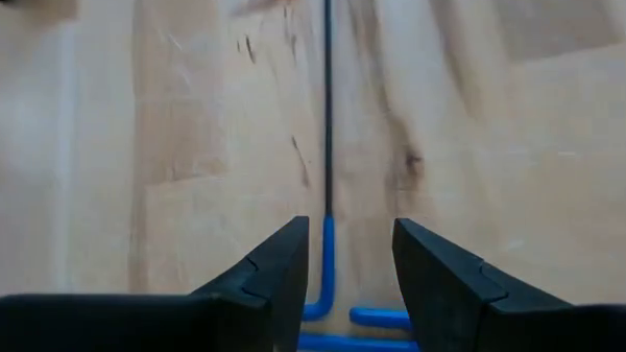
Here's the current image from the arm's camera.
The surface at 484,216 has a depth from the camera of 13.7 cm.
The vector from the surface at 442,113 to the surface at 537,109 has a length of 3.8 cm.
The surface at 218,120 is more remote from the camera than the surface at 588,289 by 4.1 cm.
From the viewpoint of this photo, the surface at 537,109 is 14.2 cm away.
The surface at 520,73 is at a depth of 14.6 cm.
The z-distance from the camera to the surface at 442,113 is 14.8 cm.
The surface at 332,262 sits 14.3 cm from the camera.
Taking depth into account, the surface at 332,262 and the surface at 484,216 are 6.5 cm apart.
